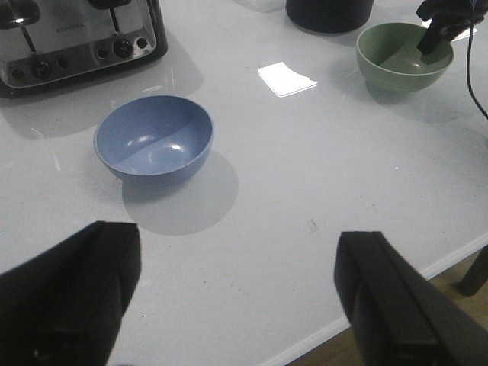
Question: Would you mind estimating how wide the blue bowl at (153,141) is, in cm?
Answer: approximately 13.1 cm

